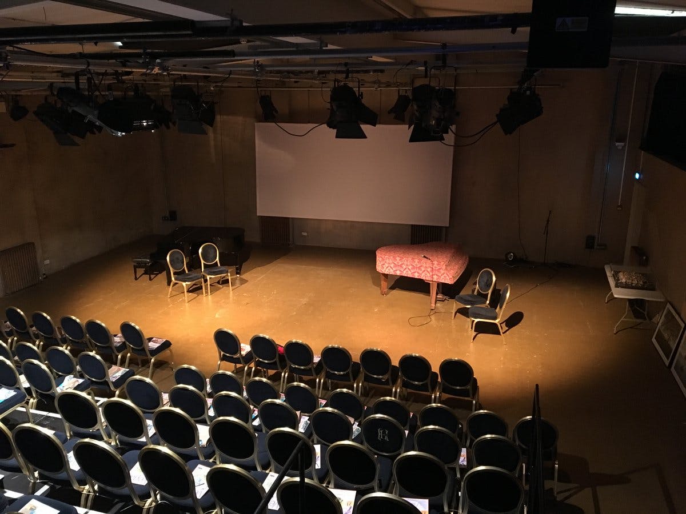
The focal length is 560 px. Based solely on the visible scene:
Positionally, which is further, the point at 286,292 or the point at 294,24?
the point at 286,292

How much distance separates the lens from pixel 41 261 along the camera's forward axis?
11445 millimetres

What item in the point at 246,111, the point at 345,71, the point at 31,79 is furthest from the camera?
the point at 246,111

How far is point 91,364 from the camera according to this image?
6.53 meters

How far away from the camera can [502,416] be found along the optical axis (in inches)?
259

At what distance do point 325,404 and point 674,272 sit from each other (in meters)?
5.62

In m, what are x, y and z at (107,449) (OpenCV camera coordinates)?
(-1.80, 1.47, 4.29)

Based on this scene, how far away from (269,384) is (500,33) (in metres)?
4.32

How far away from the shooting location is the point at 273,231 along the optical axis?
46.4ft

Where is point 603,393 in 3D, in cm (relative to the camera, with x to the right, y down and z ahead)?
(327, 172, 707)

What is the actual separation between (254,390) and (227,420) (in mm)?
1220

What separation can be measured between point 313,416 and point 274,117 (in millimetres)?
8476

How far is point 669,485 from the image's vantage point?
5430 millimetres

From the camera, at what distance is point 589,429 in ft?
20.8

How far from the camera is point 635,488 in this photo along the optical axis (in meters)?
5.38

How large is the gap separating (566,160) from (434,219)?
2975mm

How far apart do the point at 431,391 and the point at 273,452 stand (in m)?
2.50

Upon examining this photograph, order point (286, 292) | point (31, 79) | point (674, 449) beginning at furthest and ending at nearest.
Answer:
point (286, 292), point (31, 79), point (674, 449)

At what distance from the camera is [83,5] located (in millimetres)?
3059

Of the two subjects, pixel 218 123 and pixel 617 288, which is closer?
pixel 617 288

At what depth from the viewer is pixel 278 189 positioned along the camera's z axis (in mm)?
13445

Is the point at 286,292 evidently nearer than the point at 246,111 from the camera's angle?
Yes

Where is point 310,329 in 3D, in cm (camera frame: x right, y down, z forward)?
(-53, 117, 899)
